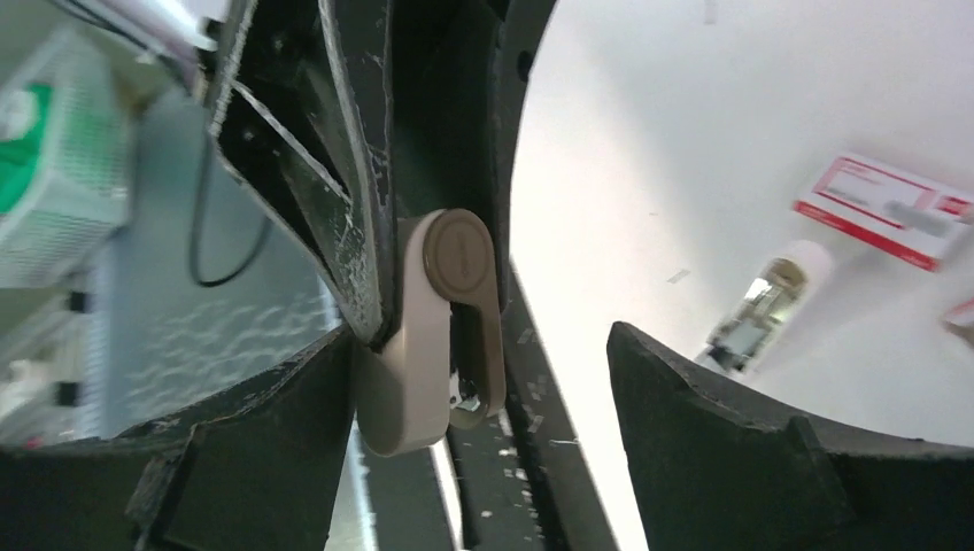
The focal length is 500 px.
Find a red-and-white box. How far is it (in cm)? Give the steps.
Pixel: (901, 211)
Opposite edges: (869, 243), (902, 171)
Apparent size = √((902 − 869)² + (243 − 171)²) = 79 px
Real size ≈ 4.0 cm
Depth = focal length × real size ÷ apparent size = 500 × 4.0 ÷ 79 = 25.3 cm
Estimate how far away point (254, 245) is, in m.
0.50
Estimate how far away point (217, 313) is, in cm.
49.2
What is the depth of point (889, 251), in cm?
24.4
